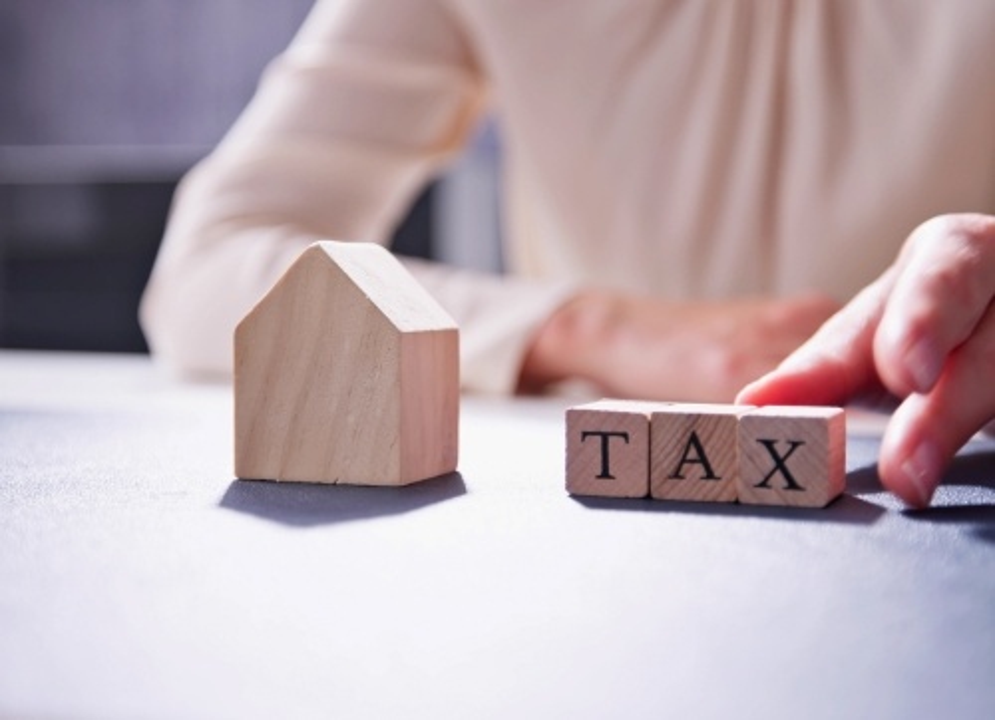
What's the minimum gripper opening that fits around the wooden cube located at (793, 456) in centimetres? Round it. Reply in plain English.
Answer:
The wooden cube located at (793, 456) has a width of 2cm.
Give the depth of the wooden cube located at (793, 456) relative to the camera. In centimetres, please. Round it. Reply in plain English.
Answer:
The wooden cube located at (793, 456) sits 44cm from the camera.
